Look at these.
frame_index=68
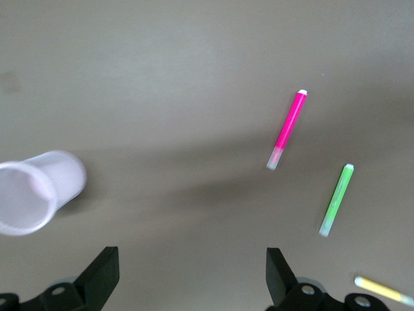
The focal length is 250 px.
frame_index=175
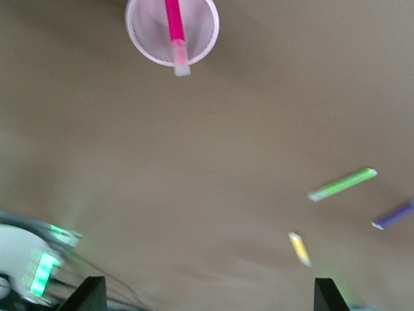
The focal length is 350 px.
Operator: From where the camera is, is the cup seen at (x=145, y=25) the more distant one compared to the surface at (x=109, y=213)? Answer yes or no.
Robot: no
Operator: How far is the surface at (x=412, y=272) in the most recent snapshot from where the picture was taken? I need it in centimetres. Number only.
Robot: 97.9
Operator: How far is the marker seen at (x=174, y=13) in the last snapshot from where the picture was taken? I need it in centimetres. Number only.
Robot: 38.1
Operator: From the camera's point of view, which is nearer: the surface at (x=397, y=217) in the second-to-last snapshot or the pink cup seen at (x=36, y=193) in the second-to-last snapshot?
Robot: pink cup seen at (x=36, y=193) in the second-to-last snapshot
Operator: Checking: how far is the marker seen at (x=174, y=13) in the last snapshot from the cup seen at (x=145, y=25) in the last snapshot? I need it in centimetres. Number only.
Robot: 3.8
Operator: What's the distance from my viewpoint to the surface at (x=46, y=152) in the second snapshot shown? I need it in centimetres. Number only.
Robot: 57.0
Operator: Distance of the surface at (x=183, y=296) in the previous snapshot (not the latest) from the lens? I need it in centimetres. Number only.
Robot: 45.5
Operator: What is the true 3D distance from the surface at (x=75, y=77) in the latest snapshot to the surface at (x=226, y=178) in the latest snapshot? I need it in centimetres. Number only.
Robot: 30.4
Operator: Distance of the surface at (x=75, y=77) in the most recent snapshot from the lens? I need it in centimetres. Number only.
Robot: 48.6
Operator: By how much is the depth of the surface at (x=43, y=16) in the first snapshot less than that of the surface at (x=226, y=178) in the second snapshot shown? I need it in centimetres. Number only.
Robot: 29.8
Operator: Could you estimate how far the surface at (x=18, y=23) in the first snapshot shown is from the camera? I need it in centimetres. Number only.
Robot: 34.6
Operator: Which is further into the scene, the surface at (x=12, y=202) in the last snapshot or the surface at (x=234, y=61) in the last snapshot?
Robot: surface at (x=12, y=202) in the last snapshot
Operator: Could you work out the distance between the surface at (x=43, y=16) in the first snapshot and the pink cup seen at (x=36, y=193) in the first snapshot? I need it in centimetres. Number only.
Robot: 25.8
